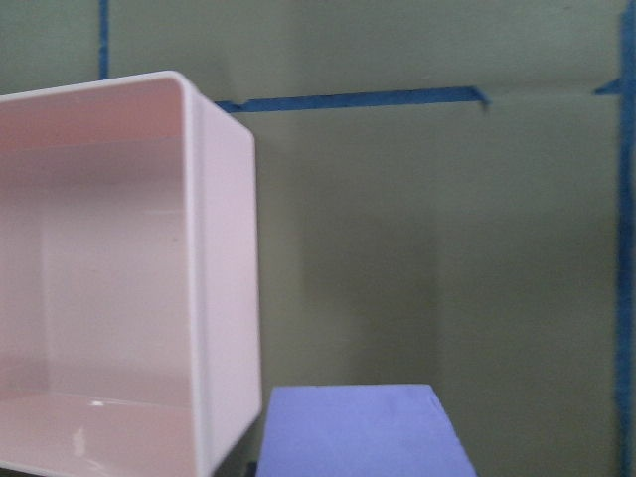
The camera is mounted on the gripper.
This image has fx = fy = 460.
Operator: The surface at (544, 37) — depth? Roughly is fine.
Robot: It's roughly 30cm from the lens.
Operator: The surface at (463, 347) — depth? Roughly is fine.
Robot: It's roughly 31cm from the lens.
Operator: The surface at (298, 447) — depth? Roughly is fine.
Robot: It's roughly 13cm from the lens.
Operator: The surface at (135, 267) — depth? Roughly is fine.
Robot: It's roughly 39cm from the lens.
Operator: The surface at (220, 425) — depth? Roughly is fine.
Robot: It's roughly 28cm from the lens.
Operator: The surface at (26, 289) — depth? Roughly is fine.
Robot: It's roughly 42cm from the lens.
